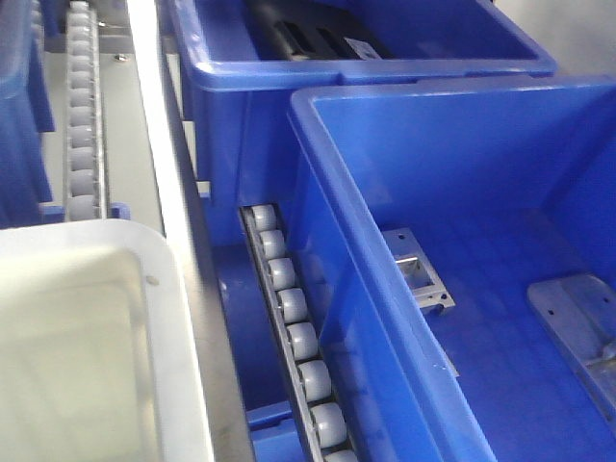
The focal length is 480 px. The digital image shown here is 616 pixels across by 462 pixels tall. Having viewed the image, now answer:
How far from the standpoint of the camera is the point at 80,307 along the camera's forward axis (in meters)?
0.21

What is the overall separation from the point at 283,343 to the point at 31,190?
0.922 feet

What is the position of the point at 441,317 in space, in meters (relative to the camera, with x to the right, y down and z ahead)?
(0.135, 0.103, 0.479)

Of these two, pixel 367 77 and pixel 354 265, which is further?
pixel 367 77

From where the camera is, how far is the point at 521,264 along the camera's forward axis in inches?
21.58

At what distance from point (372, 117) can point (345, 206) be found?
0.14 meters

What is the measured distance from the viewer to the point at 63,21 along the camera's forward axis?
0.78m

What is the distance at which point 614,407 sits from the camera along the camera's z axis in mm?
420

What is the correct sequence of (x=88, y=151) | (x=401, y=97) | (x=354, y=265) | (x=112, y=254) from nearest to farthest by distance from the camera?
1. (x=112, y=254)
2. (x=354, y=265)
3. (x=401, y=97)
4. (x=88, y=151)

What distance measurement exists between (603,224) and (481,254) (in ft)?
0.45

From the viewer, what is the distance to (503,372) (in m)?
0.45

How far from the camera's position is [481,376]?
17.52 inches

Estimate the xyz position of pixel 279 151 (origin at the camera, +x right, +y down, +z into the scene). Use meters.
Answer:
(-0.027, -0.063, 0.474)

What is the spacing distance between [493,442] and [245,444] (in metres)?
0.21

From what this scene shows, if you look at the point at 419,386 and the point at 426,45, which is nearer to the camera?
the point at 419,386

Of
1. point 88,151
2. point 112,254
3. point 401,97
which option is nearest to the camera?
point 112,254

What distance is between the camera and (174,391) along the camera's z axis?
0.546 feet

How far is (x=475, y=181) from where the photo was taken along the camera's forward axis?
538 millimetres

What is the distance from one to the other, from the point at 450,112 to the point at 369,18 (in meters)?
0.44

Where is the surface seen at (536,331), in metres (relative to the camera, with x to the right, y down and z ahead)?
(0.232, 0.118, 0.486)

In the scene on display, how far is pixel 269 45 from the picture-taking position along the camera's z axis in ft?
2.16

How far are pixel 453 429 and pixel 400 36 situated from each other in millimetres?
658
